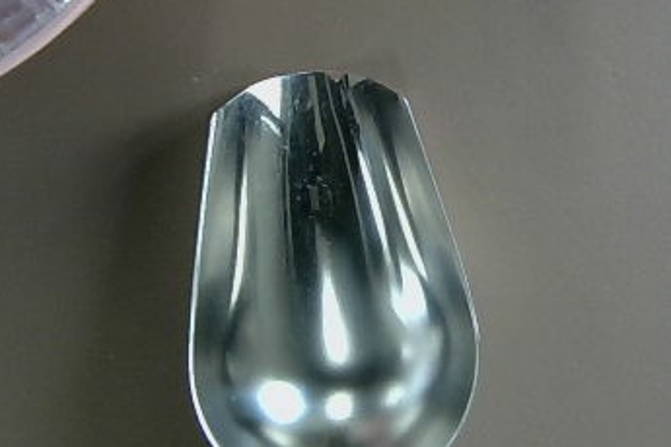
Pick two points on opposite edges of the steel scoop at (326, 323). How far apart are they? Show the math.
True size ≈ 9.9 cm
Opposite edges: (193, 312), (478, 337)
Size in pixels = √((478 − 193)² + (337 − 312)²) = 286 px
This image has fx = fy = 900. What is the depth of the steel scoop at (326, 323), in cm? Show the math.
Depth = focal length × true size / size in pixels = 900 × 9.9 / 286 = 31.2 cm
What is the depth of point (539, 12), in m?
0.352
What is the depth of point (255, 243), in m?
0.319
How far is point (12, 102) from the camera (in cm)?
33.1
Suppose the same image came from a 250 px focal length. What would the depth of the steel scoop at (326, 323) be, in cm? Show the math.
Depth = focal length × true size / size in pixels = 250 × 9.9 / 286 = 8.7 cm
